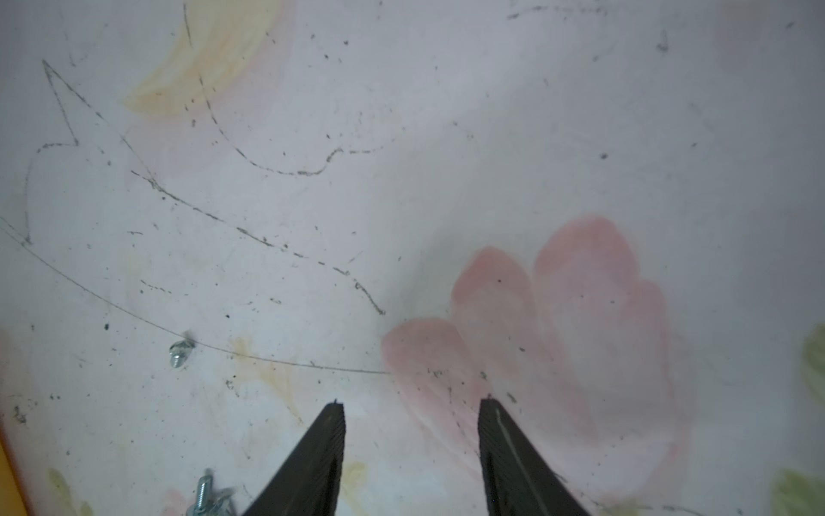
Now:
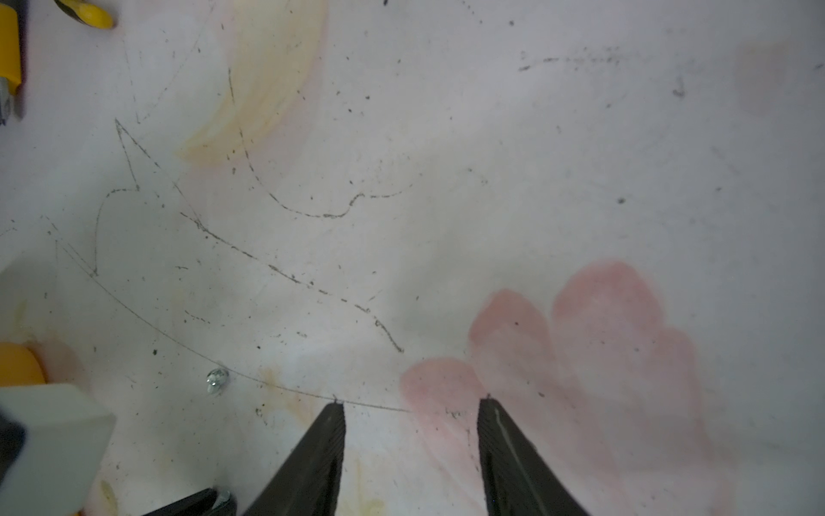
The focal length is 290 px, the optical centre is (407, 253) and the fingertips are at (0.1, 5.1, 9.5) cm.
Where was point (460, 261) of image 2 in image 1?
[444, 219]
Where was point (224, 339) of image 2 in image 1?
[187, 309]
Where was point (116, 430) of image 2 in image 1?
[63, 414]
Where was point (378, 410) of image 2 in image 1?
[358, 374]
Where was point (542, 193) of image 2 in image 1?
[527, 148]
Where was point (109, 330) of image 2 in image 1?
[49, 305]
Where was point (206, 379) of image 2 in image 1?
[168, 353]
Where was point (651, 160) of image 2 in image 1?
[633, 115]
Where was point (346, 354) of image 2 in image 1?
[324, 319]
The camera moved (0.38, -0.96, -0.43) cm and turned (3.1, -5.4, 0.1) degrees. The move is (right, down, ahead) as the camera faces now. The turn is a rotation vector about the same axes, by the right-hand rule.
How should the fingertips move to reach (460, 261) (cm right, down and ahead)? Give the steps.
Match in image 1: (444, 219)
Lens distortion: small, but non-square pixels can throw off triangulation
Depth by eye ≈ 12.0 cm
Right of the camera = (x - centre x) × depth / focal length = (460 - 407) × 12.0 / 290 = 2.2 cm
Down from the camera = (y - centre y) × depth / focal length = (261 - 253) × 12.0 / 290 = 0.3 cm
Offset = (right, down, depth) - fingertips = (2.2, 0.3, 12.0) - (0.1, 5.1, 9.5) = (2.1, -4.8, 2.5) cm
Between the fingers? no
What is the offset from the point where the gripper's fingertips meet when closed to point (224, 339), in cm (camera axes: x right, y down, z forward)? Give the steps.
Match in image 1: (187, 309)
Lens distortion: small, but non-square pixels can throw off triangulation
Depth by eye ≈ 16.8 cm
Right of the camera ≈ -10.7 cm
Down from the camera ≈ 4.7 cm
Offset = (right, down, depth) - fingertips = (-10.7, 4.7, 16.8) - (0.1, 5.1, 9.5) = (-10.8, -0.4, 7.3) cm
Between the fingers? no
